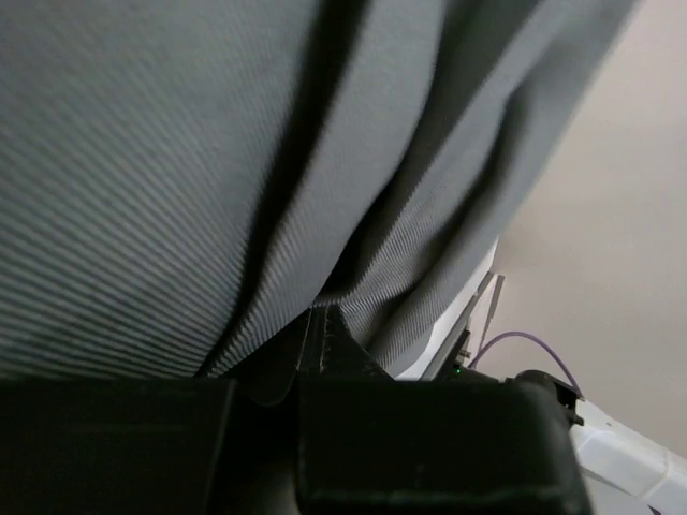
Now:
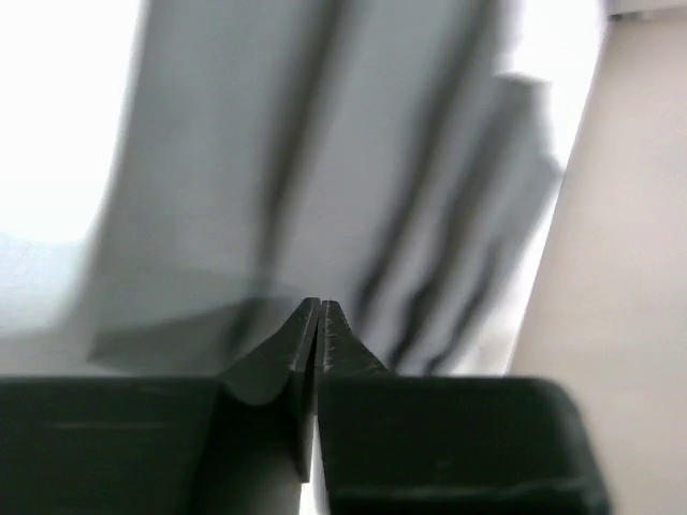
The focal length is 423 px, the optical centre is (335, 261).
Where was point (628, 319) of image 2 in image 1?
[630, 155]
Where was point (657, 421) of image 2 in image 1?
[656, 262]
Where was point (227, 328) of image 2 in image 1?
moved
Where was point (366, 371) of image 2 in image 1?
on the gripper
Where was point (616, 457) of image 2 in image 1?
[611, 304]
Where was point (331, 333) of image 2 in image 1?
on the gripper
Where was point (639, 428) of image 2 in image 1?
[636, 272]
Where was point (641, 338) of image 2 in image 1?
[644, 176]
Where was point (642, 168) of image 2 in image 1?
out of view
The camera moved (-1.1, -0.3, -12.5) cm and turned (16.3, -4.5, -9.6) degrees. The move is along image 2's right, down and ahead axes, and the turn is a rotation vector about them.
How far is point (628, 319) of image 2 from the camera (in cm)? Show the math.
Match in image 1: (630, 155)
Lens distortion: small
Corrected for the turn = (630, 155) rotated by (-16.3, 4.5, 9.6) degrees = (682, 330)
Shift in x = 682 − 628 = 54 px
Pixels from centre = 682 − 335 = 347 px
Depth = (focal length × move right − pixels from centre × move ahead) / shift = (423 × (-1.1) − 347 × (-12.5)) / 54 = (-465.3 − (-4337.5)) / 54 = 3872.2 / 54 = 71.7 cm
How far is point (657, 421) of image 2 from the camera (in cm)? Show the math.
Match in image 1: (656, 262)
Lens distortion: small
Corrected for the turn = (656, 262) rotated by (-16.3, 4.5, 9.6) degrees = (719, 455)
Shift in x = 719 − 657 = 62 px
Pixels from centre = 719 − 335 = 384 px
Depth = (focal length × move right − pixels from centre × move ahead) / shift = (423 × (-1.1) − 384 × (-12.5)) / 62 = (-465.3 − (-4800)) / 62 = 4334.7 / 62 = 69.9 cm
